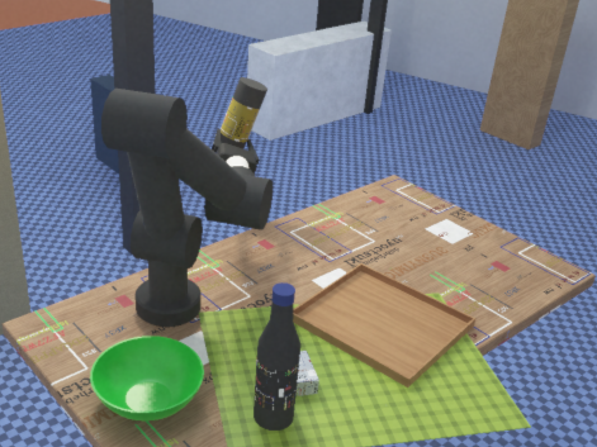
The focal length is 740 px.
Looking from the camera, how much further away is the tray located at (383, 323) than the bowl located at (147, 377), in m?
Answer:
That's about 0.172 meters.
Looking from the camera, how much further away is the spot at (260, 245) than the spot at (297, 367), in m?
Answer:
That's about 0.474 meters.
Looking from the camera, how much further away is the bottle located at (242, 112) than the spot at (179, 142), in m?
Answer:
That's about 0.417 meters.
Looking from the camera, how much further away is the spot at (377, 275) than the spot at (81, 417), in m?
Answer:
That's about 0.363 meters.
